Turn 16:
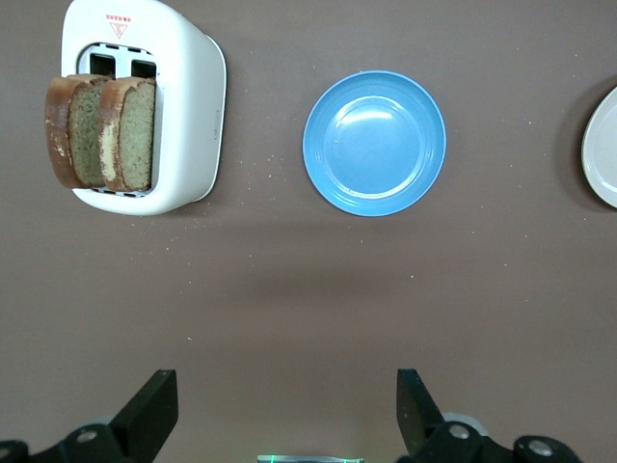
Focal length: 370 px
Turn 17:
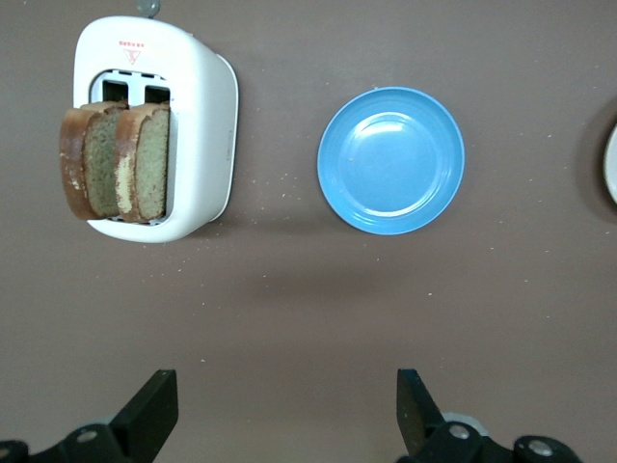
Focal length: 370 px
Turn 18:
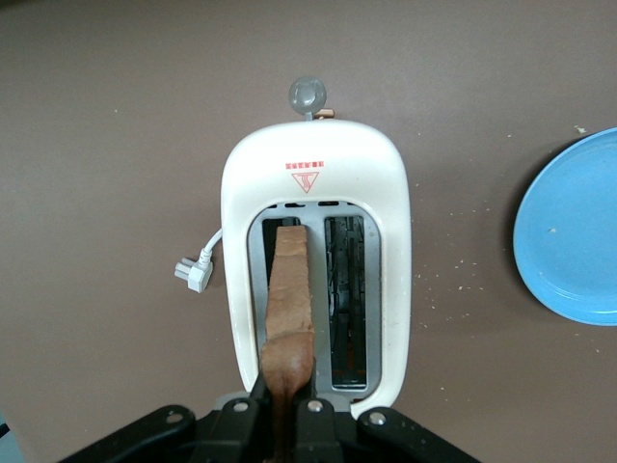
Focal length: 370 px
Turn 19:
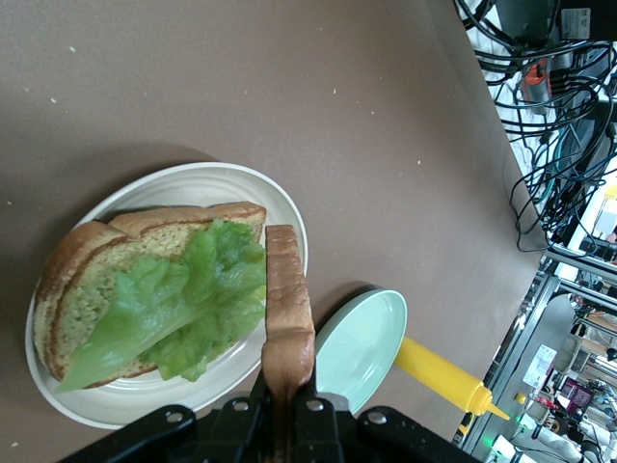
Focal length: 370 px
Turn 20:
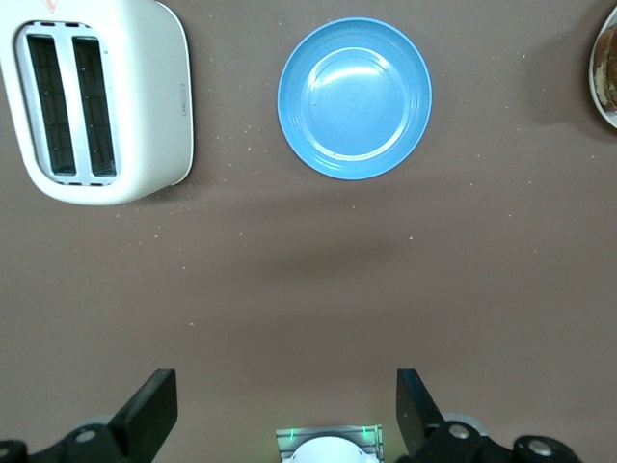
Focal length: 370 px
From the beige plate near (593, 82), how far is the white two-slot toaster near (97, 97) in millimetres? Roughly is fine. 581
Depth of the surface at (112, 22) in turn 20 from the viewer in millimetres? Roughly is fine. 334
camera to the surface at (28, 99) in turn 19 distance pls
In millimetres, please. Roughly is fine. 177
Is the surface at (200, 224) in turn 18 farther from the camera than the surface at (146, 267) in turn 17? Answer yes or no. no
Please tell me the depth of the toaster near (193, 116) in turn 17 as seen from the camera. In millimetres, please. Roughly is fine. 368
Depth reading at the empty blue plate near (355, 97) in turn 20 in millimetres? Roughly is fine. 495
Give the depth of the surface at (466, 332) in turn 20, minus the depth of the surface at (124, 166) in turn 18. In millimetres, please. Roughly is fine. 203
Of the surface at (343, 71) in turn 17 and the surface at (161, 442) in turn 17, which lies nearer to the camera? surface at (161, 442) in turn 17
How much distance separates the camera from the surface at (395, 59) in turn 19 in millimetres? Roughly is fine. 350
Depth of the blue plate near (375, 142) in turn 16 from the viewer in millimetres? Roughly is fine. 535
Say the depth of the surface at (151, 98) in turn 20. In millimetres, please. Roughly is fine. 381
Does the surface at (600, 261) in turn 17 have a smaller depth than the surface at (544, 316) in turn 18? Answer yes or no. no
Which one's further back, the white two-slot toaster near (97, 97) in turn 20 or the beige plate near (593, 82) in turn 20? beige plate
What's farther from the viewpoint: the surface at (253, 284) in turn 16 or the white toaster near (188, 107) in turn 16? surface at (253, 284) in turn 16
